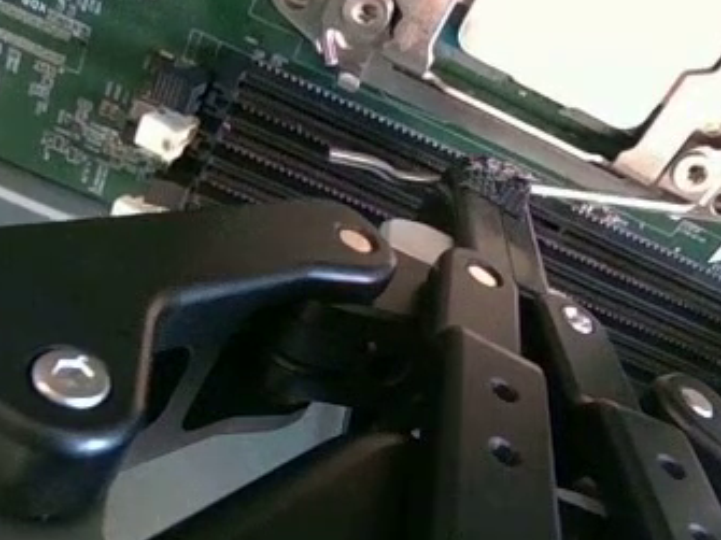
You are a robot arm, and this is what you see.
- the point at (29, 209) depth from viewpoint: 18.2 centimeters
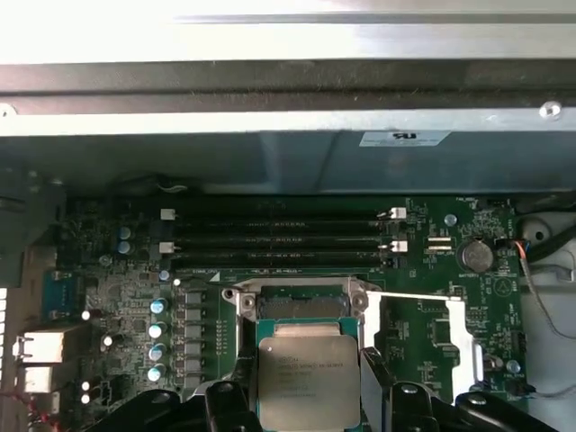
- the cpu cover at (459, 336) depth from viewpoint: 17.8 centimeters
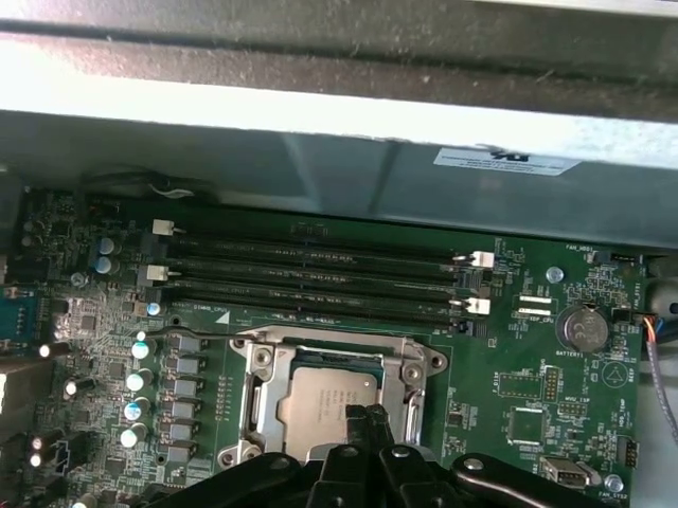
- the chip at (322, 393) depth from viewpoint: 18.9 centimeters
